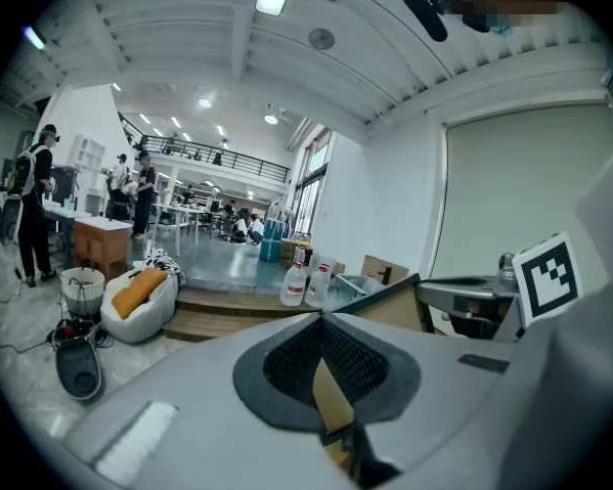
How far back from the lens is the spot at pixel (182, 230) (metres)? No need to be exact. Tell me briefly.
Around 4.0 metres.
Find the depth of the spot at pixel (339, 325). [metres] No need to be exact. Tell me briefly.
I'd estimate 0.1 metres.
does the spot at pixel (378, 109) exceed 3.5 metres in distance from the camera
No
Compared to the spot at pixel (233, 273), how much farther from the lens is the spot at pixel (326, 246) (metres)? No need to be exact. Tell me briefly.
0.6 metres.
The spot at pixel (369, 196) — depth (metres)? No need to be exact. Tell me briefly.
1.8 metres.
